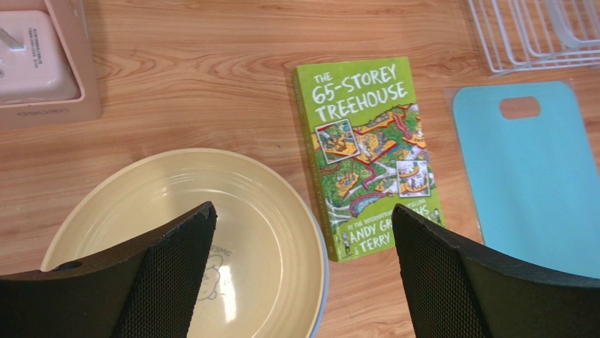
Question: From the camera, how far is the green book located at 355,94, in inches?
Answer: Approximately 12.5 inches

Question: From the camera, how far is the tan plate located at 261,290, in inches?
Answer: Approximately 10.7 inches

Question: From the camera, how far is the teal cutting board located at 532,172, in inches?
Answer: Approximately 16.4 inches

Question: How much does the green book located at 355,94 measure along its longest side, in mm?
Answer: Approximately 195 millimetres

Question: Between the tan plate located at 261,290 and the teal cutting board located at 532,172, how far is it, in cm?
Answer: Approximately 39.8 centimetres

